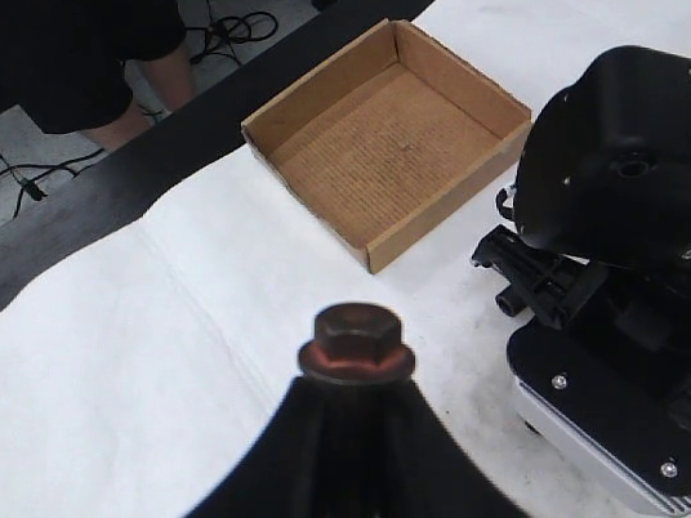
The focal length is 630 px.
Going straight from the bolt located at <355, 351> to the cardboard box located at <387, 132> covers 418mm.
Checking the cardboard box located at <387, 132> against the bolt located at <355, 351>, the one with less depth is the bolt.
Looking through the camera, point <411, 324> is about 426mm away.
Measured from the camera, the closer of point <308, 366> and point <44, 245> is point <308, 366>.
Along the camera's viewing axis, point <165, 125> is 548mm out.
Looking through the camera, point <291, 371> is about 422mm away.
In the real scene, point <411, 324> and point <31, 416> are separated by 264mm, point to point.
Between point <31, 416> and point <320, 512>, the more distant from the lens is point <31, 416>.
